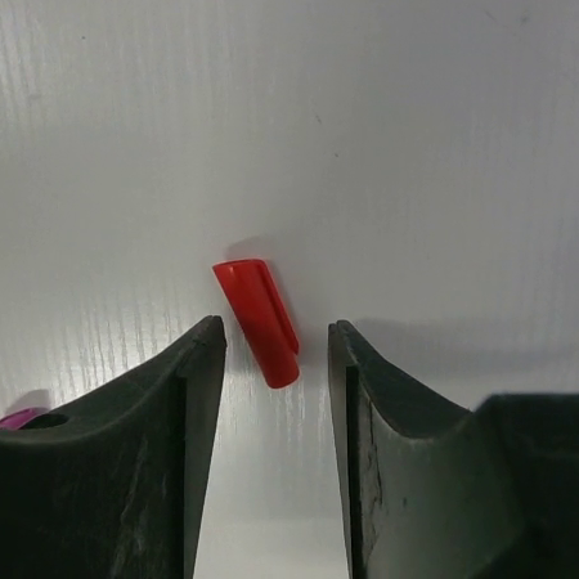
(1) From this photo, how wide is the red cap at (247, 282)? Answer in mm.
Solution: Around 14 mm across.
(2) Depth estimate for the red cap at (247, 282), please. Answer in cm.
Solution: 14.7 cm from the camera.
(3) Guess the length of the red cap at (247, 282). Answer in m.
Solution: Approximately 0.042 m.
